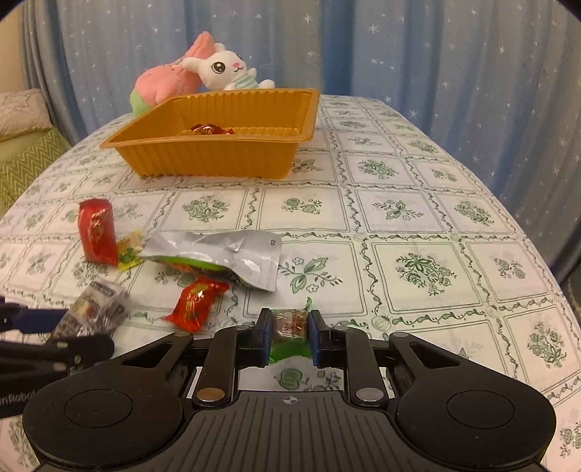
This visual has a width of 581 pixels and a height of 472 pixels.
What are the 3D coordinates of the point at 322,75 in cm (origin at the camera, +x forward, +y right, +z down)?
(61.6, 8.8, -47.1)

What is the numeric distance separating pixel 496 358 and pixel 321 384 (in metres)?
0.13

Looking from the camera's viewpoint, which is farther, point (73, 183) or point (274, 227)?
point (73, 183)

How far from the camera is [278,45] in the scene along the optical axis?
630 millimetres

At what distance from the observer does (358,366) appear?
69mm

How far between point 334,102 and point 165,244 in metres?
0.57

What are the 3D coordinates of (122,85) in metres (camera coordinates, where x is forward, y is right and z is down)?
(0.792, -0.677, -0.670)

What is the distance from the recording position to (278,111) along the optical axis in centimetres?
39.5

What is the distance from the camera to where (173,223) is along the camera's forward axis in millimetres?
250

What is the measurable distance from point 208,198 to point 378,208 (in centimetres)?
17.7

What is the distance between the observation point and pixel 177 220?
0.830 feet

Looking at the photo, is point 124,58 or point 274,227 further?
point 124,58

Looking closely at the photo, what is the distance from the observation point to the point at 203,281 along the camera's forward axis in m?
0.18

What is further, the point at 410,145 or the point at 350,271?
the point at 410,145

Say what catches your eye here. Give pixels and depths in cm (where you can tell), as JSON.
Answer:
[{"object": "floral-clothed table", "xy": [417, 269], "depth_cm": 20.3}, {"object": "green cushion", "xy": [25, 163]}, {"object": "small green-wrapped candy", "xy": [290, 326], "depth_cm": 12.2}]

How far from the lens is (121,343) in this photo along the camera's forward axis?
156 mm

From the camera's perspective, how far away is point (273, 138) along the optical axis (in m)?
0.24

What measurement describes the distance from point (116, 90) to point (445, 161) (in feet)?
3.91
